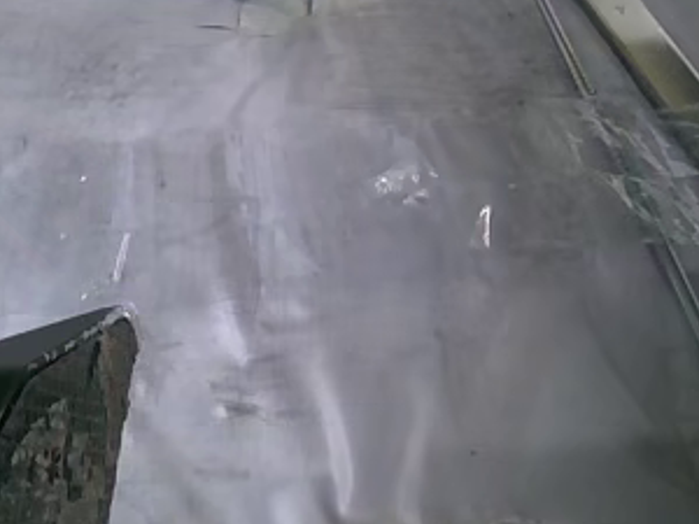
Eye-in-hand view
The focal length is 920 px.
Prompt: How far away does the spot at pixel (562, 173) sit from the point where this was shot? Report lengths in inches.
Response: 5.8in or so.

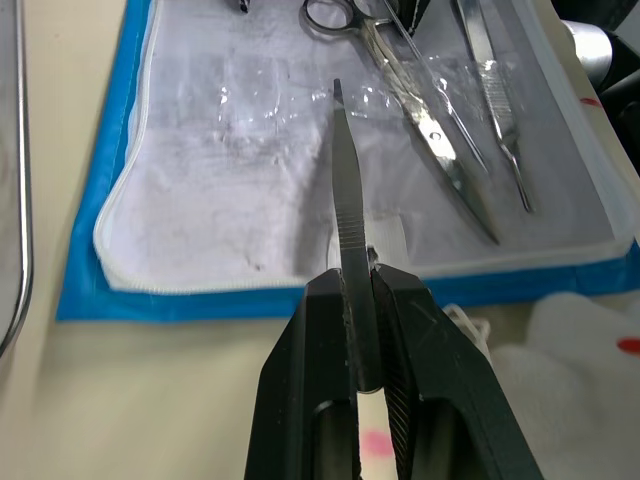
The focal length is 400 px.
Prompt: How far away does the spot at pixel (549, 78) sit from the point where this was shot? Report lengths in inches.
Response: 6.4in or so.

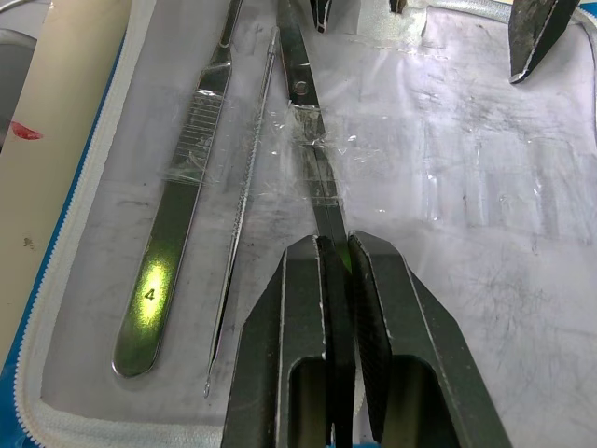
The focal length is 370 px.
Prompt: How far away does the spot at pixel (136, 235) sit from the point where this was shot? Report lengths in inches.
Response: 4.2in or so.

